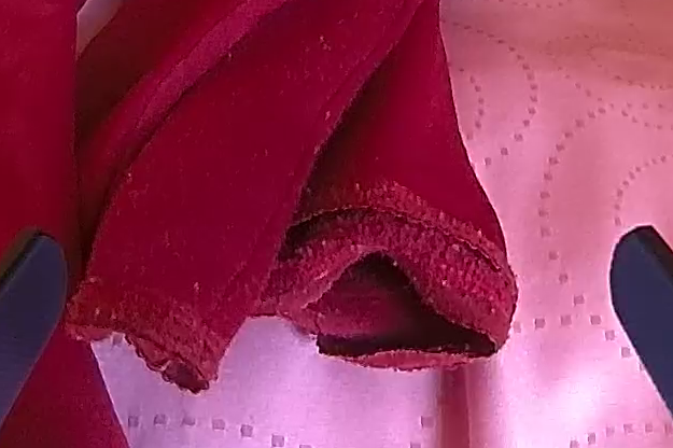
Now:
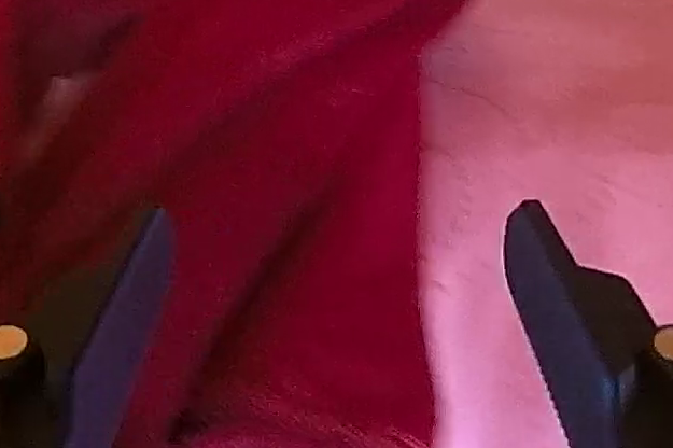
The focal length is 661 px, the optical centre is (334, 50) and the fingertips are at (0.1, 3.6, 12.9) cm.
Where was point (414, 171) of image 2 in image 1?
[445, 75]
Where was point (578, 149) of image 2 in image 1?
[573, 77]
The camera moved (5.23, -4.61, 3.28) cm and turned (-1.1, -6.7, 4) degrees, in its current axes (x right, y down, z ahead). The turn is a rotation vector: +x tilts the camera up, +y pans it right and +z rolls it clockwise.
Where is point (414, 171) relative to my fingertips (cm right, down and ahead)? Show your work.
In image 1: (445, 75)
Lens distortion: small
Corrected for the turn = (445, 75) rotated by (1.1, 6.7, -4) degrees = (527, 52)
Disparity in y = 52 - 171 = -119 px
Pixels from centre = 52 - 50 = 2 px
Depth = (focal length * move down - pixels from centre * move ahead) / disparity = (661 * (-4.61) - 2 * 3.28) / (-119) = (-3047.21 - 6.56) / (-119) = -3053.77 / (-119) = 25.7 cm
Right of the camera = (x - centre x) * depth / focal length = (414 - 334) * 25.7 / 661 = 3.1 cm
Down from the camera = (y - centre y) * depth / focal length = (171 - 50) * 25.7 / 661 = 4.7 cm
Offset = (right, down, depth) - fingertips = (3.1, 4.7, 25.7) - (0.1, 3.6, 12.9) = (3.0, 1.1, 12.8) cm
Is that point where the fingertips would close? no
